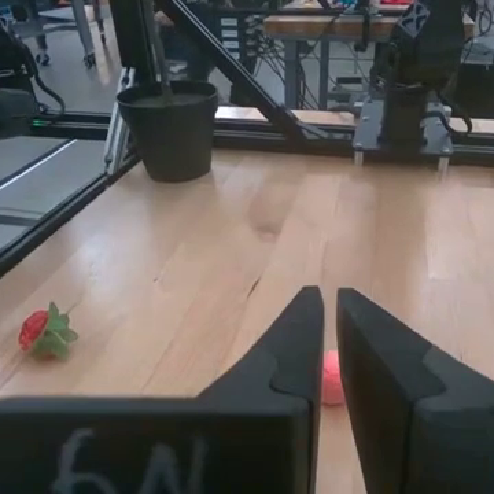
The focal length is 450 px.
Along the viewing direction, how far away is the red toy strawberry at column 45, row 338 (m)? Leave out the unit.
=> 0.305
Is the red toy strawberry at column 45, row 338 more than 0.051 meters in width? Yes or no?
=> no
